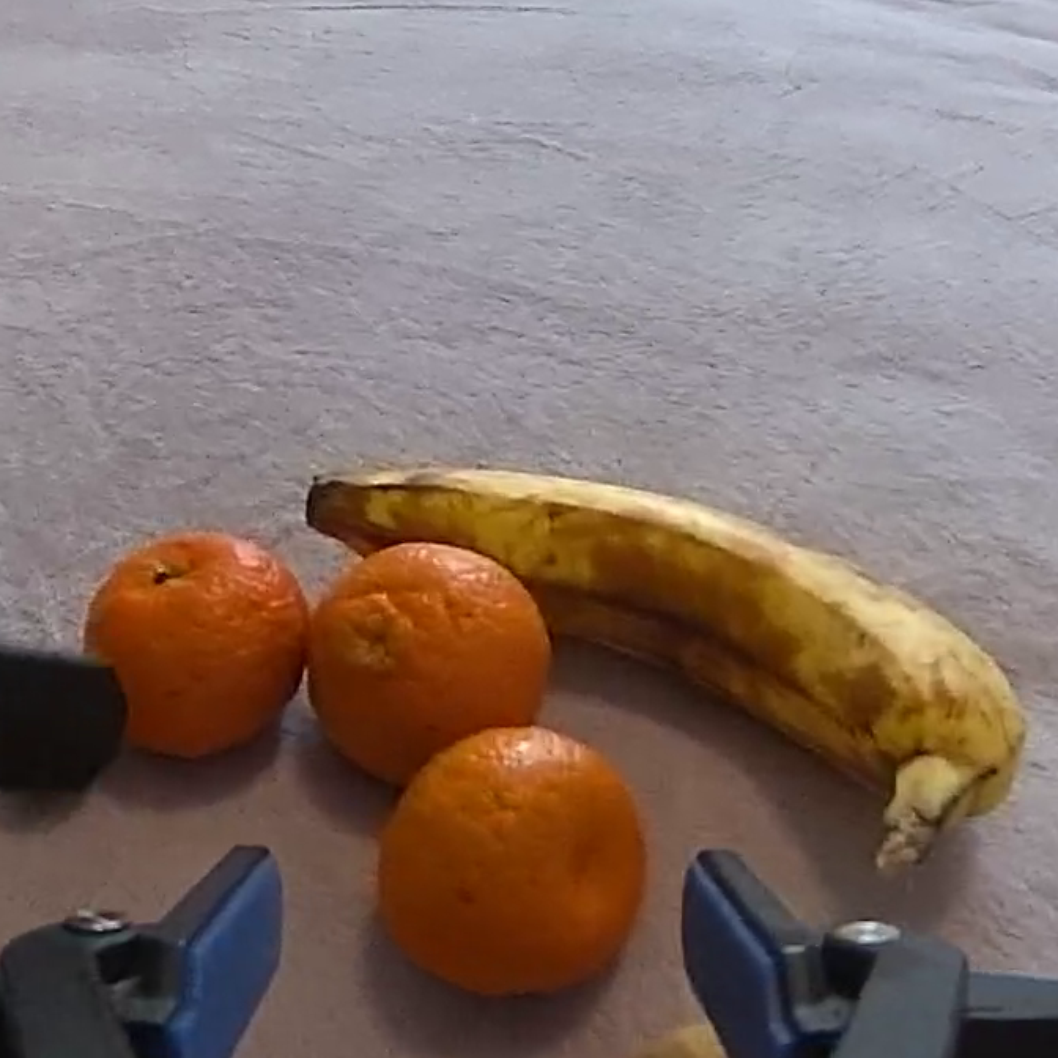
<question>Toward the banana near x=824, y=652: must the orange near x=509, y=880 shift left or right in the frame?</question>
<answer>right</answer>
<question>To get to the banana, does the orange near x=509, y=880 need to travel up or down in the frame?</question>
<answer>up</answer>
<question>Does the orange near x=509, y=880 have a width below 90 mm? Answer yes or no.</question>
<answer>yes</answer>
